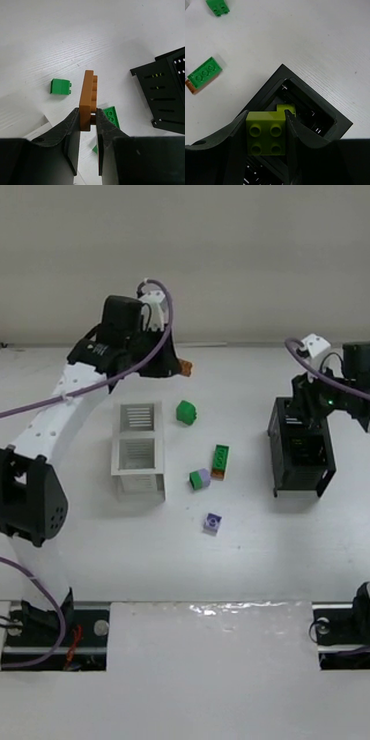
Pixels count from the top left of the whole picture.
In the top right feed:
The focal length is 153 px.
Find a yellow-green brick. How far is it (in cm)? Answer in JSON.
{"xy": [266, 133], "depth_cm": 11.8}
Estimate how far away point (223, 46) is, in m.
0.317
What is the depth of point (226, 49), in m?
0.316
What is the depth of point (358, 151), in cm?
3.2
